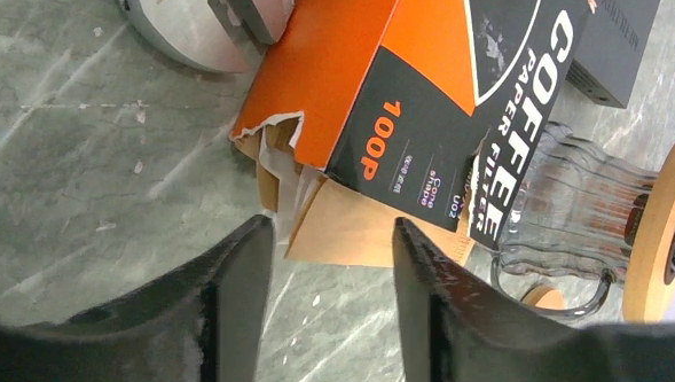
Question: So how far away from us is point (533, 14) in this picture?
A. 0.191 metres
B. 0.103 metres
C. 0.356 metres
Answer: A. 0.191 metres

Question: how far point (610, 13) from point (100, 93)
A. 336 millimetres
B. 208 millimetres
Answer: A. 336 millimetres

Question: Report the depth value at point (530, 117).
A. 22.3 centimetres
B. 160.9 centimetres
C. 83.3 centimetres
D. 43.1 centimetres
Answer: A. 22.3 centimetres

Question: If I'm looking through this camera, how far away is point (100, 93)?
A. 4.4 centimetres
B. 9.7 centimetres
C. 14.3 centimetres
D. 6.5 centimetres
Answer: C. 14.3 centimetres

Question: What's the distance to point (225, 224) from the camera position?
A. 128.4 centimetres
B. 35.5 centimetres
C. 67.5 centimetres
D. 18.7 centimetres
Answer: D. 18.7 centimetres

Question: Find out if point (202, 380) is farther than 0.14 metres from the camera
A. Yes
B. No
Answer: B. No

